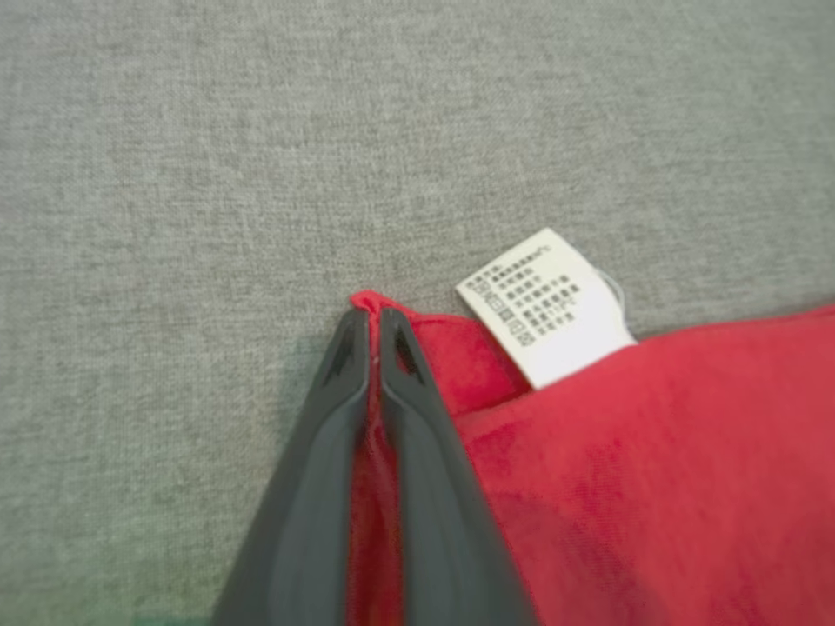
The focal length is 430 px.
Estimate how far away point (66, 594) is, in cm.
7.5
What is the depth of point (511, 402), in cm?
8.7
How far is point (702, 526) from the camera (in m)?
0.08
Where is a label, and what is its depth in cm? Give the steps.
Position in the image: (540, 298)
Opposite edges: (507, 251), (586, 365)
Size in pixels = √((586 − 507)² + (365 − 251)²) = 139 px
Real size ≈ 2.9 cm
Distance = focal length × real size ÷ size in pixels = 430 × 2.9 ÷ 139 = 9.0 cm
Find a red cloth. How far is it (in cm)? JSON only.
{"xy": [698, 475], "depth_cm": 8.5}
